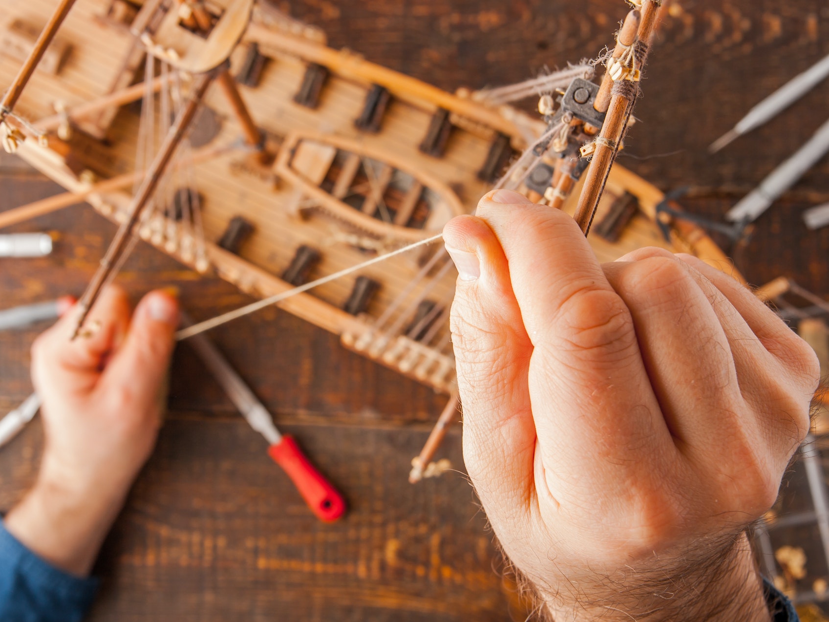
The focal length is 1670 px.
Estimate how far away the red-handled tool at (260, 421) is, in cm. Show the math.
Edge pixels: (188, 338), (339, 518)
Actual span parallel to the image plane ~ 15.4 cm
Apparent span = sqrt((339 - 188)**2 + (518 - 338)**2) = 235 px
Distance from the camera = focal length * actual span / apparent span = 1670 * 15.4 / 235 = 109.4 cm
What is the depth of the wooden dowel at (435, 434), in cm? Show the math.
Edge pixels: (457, 390), (411, 483)
Actual span parallel to the image plane ~ 6.2 cm
Apparent span = sqrt((457 - 411)**2 + (483 - 390)**2) = 104 px
Distance from the camera = focal length * actual span / apparent span = 1670 * 6.2 / 104 = 99.6 cm
